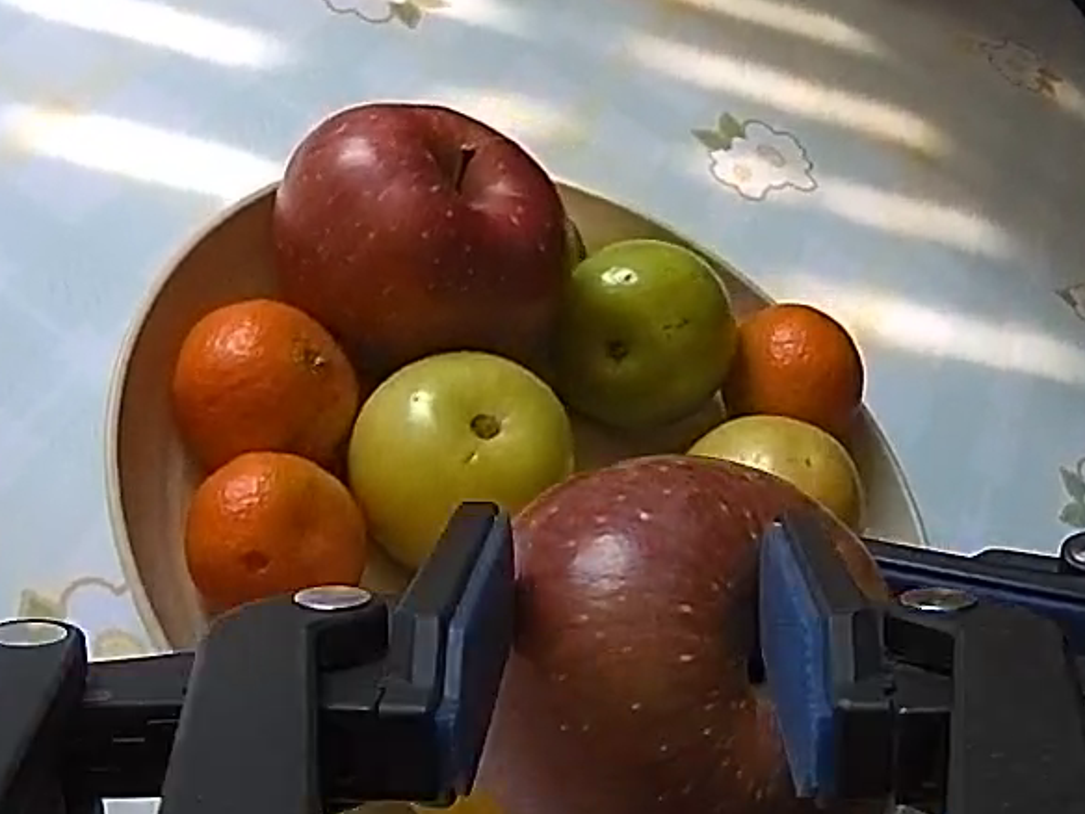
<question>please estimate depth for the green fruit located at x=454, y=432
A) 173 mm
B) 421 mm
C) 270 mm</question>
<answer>C</answer>
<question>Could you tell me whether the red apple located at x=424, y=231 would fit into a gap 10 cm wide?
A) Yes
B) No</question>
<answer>A</answer>
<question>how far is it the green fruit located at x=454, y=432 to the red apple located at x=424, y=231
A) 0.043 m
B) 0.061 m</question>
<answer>A</answer>
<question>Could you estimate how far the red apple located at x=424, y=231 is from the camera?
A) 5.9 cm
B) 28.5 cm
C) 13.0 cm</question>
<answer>B</answer>
